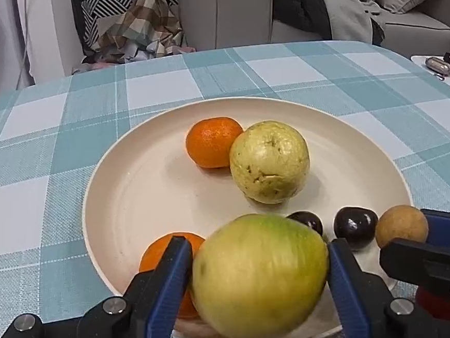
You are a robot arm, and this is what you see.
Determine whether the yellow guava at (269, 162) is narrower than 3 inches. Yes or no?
Yes
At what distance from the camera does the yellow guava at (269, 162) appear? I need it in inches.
Around 6.7 inches
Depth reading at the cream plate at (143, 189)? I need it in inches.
Around 7.9 inches
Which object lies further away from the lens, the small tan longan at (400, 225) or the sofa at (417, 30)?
The sofa
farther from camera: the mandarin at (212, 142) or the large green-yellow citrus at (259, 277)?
The mandarin
